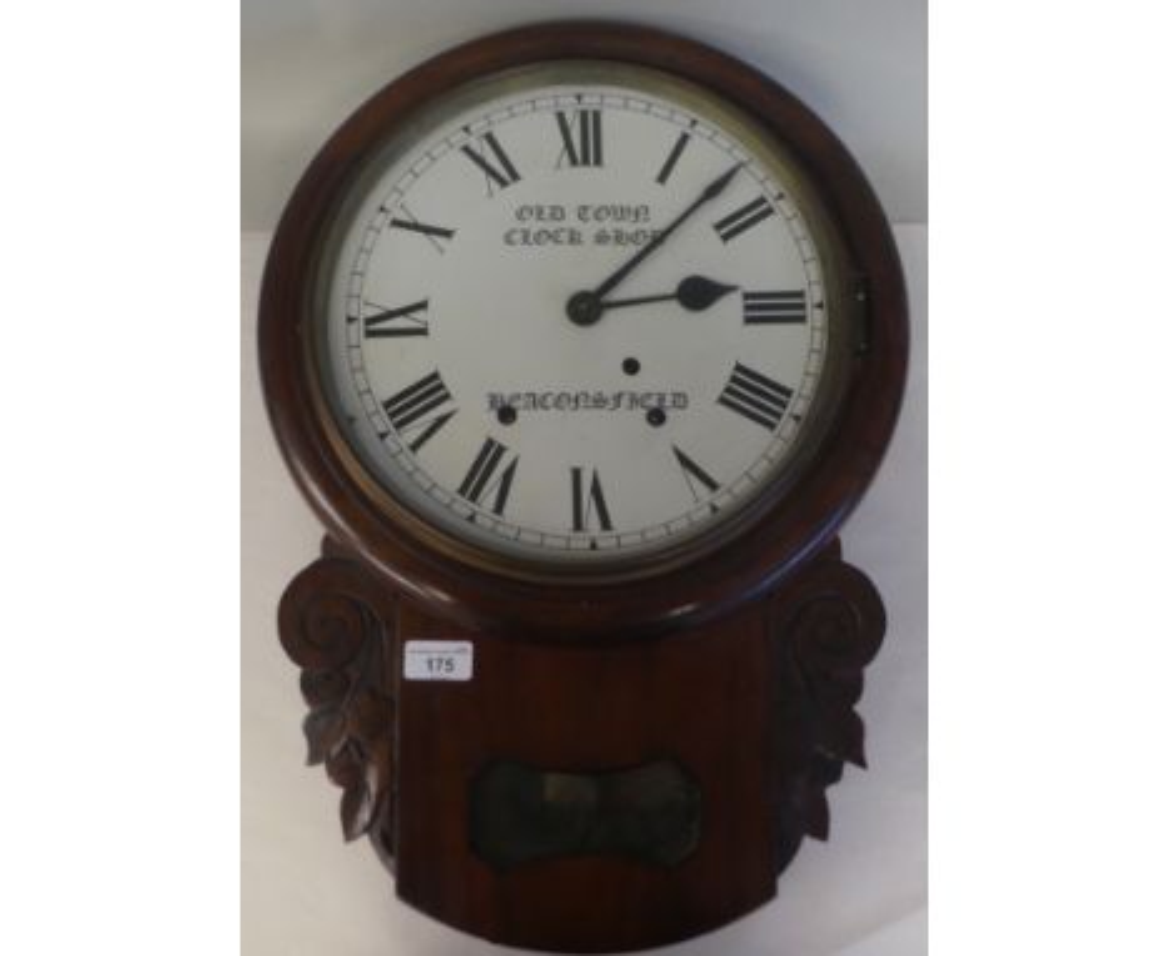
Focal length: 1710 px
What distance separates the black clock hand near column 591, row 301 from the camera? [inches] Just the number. 41.8
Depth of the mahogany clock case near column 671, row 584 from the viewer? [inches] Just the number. 40.1
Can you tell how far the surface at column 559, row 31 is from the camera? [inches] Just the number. 42.1
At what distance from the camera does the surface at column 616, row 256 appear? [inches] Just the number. 42.1
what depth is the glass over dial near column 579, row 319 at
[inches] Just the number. 41.8
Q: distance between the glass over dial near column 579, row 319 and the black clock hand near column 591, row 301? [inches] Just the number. 0.5
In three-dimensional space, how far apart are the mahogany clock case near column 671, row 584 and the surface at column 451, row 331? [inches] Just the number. 8.2
